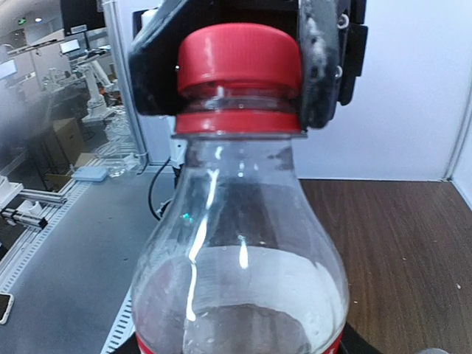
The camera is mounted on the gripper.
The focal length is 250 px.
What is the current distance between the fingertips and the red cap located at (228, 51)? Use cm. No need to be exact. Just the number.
9

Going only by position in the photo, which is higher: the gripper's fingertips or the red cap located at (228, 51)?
the red cap located at (228, 51)

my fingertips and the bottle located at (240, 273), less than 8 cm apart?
yes

